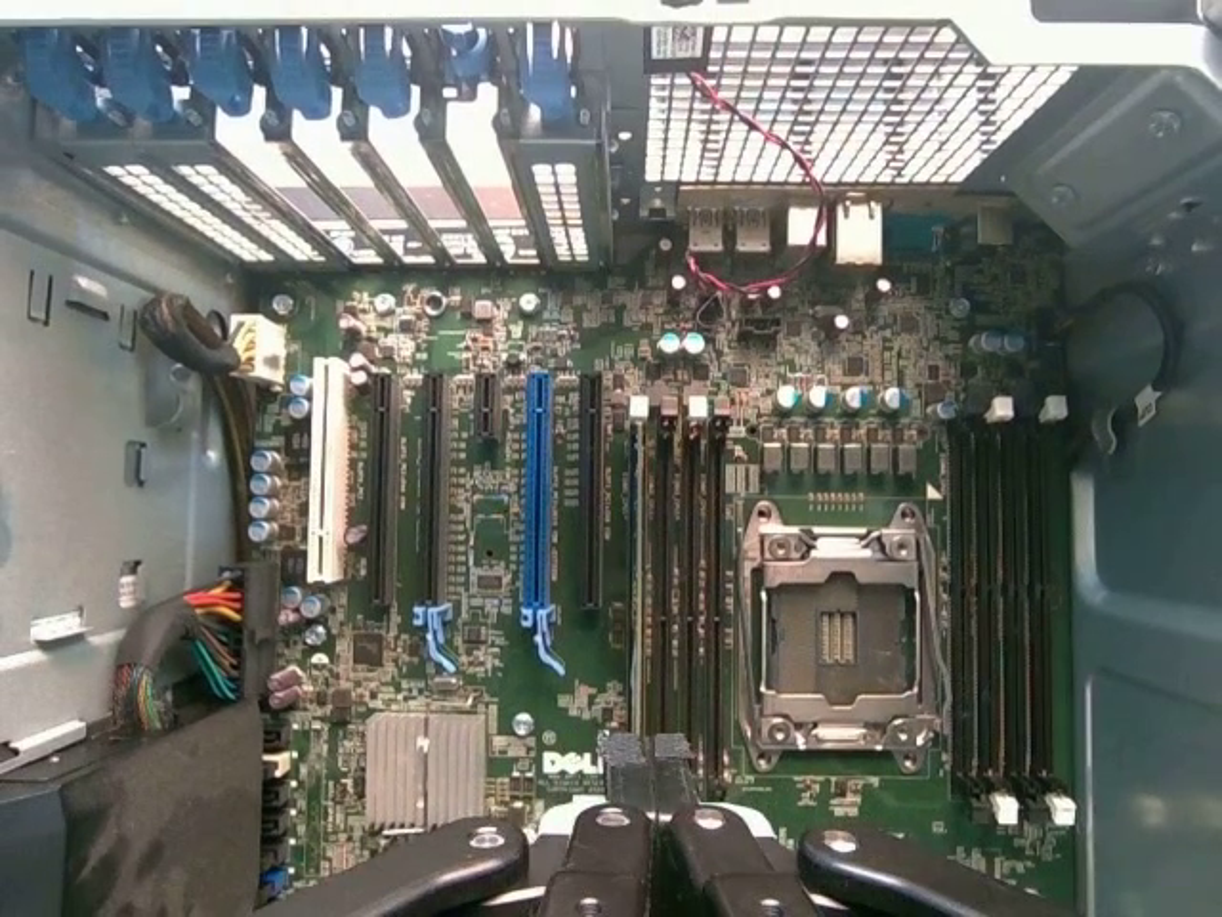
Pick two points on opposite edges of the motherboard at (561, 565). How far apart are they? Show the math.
Real size ≈ 30.8 cm
Opposite edges: (284, 570), (1066, 556)
Size in the image = sqrt((1066 - 284)^2 + (570 - 556)^2) = 782 px
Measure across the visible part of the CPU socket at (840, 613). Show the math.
Real size ≈ 8.4 cm
Opposite edges: (837, 749), (843, 528)
Size in the image = sqrt((843 - 837)^2 + (749 - 528)^2) = 221 px
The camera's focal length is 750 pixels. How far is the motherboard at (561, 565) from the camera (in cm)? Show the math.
Depth = focal length * real size / size in the image = 750 * 30.8 / 782 = 29.5 cm
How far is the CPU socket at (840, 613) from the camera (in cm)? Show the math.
Depth = focal length * real size / size in the image = 750 * 8.4 / 221 = 28.5 cm
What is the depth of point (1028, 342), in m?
0.297
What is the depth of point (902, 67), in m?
0.193
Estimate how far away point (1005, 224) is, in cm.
27.7
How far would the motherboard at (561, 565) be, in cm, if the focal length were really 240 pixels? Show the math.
Depth = focal length * real size / size in the image = 240 * 30.8 / 782 = 9.5 cm
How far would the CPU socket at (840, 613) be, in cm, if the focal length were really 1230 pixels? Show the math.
Depth = focal length * real size / size in the image = 1230 * 8.4 / 221 = 46.8 cm
